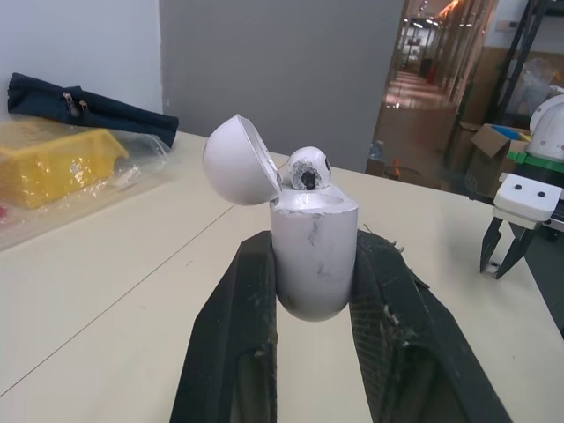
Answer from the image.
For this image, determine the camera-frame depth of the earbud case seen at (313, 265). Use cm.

roughly 7.6 cm

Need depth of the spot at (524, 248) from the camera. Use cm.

roughly 34.7 cm

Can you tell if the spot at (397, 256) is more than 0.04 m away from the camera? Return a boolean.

true

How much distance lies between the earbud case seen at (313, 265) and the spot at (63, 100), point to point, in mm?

roughly 558 mm

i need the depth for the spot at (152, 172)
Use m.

roughly 0.525 m

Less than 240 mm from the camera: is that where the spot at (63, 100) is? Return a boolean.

false

